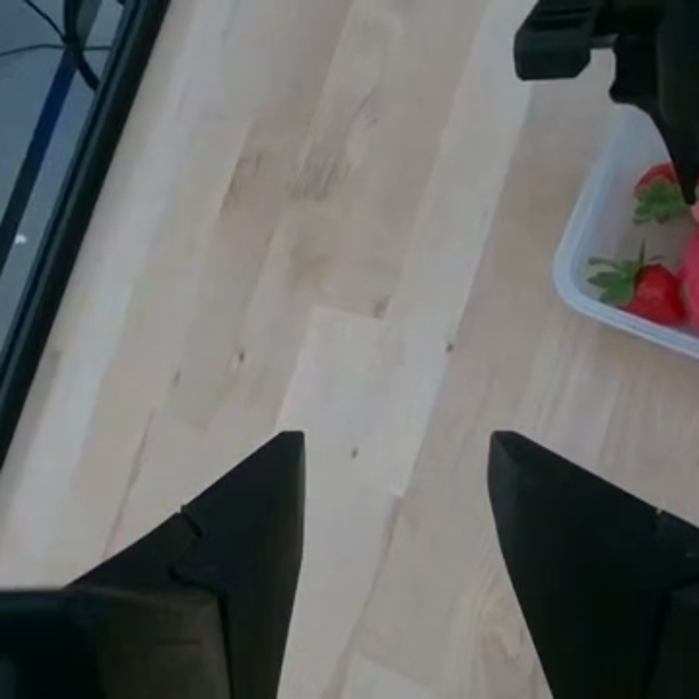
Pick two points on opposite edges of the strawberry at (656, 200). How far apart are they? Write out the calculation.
Real size: about 2.8 cm
Edges: (647, 172), (663, 221)
Size in the image = sqrt((663 - 647)^2 + (221 - 172)^2) = 52 px
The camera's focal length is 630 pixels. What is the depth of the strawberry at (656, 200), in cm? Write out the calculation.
Depth = focal length * real size / size in the image = 630 * 2.8 / 52 = 33.9 cm
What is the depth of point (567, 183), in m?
0.36
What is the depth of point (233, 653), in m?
0.06
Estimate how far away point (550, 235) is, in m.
0.36
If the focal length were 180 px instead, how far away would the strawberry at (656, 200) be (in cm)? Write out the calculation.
Depth = focal length * real size / size in the image = 180 * 2.8 / 52 = 9.7 cm
